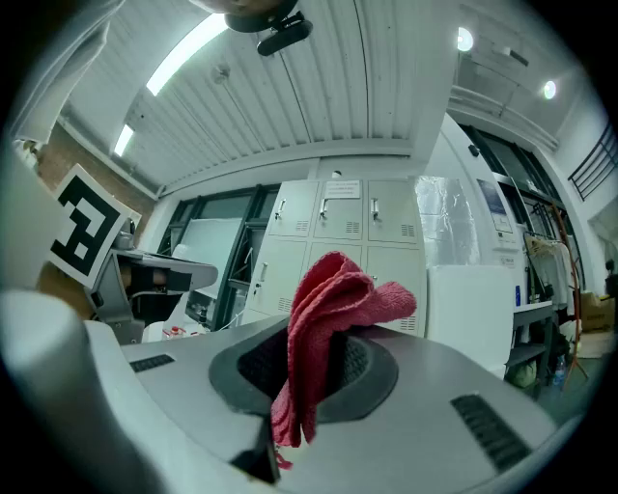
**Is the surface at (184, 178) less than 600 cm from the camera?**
yep

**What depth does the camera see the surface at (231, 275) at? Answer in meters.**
about 1.776 m

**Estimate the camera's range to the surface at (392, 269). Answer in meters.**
about 0.645 m

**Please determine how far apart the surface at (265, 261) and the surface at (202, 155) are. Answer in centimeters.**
about 275.9 cm

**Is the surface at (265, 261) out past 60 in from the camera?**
nope

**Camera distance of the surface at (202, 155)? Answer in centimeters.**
about 211.0 cm

